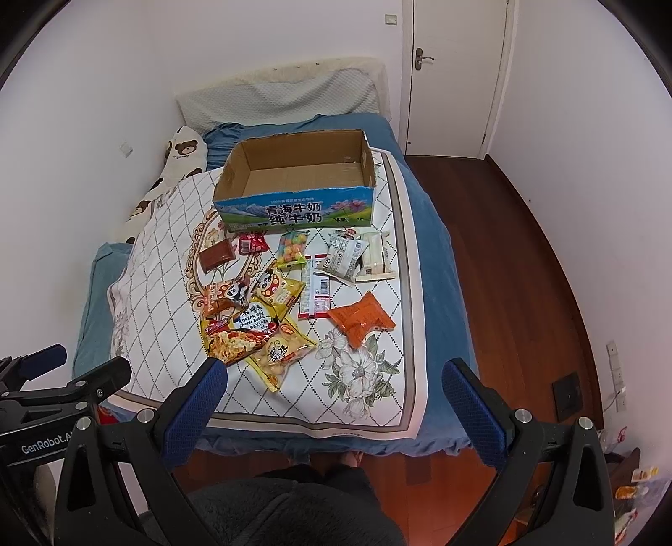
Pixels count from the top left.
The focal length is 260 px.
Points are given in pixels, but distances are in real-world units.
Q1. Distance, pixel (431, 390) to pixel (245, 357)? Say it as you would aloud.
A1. Fourteen inches

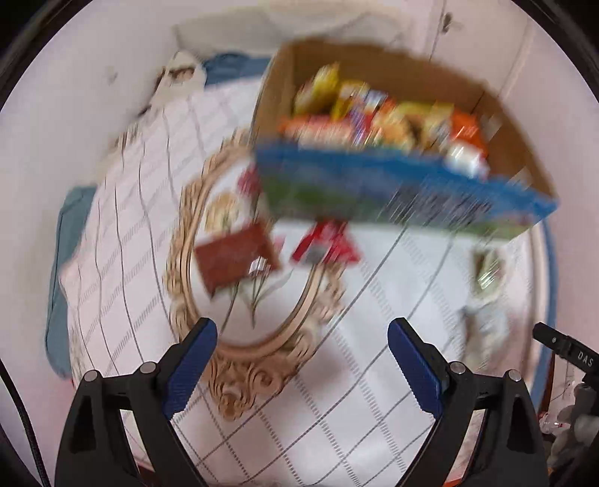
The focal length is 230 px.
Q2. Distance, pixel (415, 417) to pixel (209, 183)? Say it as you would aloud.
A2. Fifteen inches

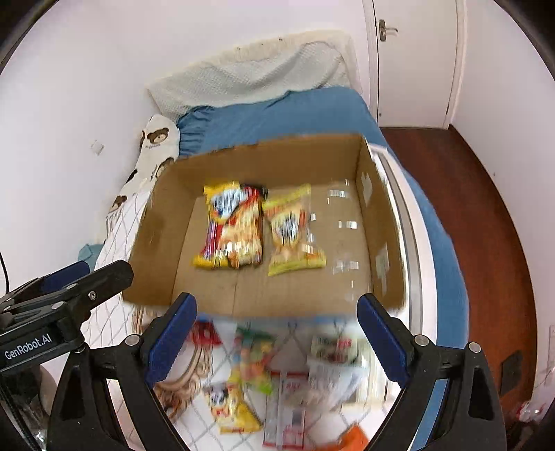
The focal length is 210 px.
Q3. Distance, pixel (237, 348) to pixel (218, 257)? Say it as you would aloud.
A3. Five inches

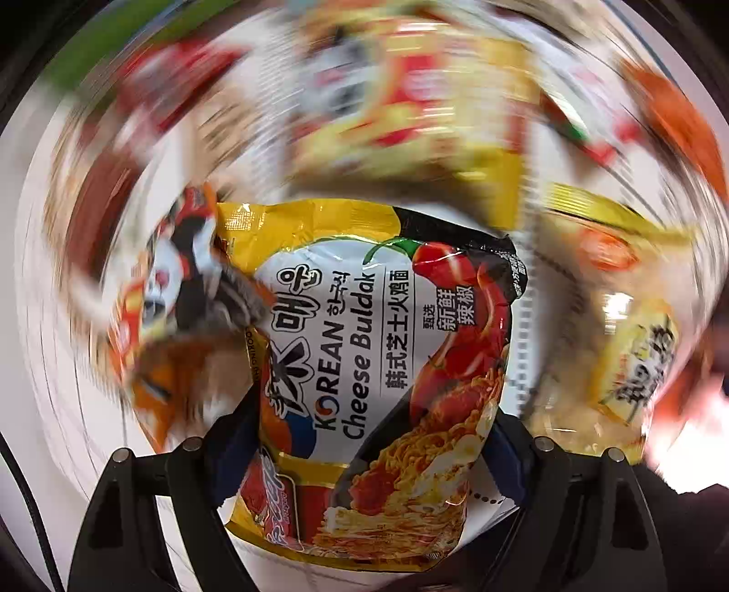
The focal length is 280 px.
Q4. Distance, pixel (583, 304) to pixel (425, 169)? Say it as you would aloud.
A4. Three inches

